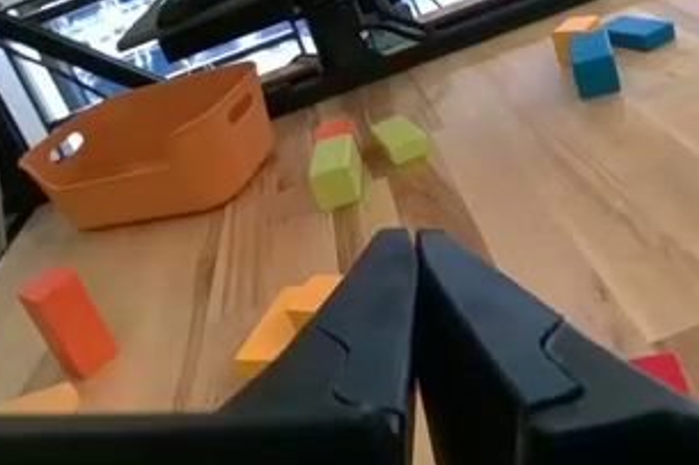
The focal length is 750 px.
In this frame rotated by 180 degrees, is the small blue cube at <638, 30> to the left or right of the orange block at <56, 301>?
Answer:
Left.
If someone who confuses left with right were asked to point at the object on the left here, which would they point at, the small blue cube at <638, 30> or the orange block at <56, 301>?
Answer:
The small blue cube.
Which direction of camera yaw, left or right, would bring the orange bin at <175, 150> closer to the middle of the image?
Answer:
Left.
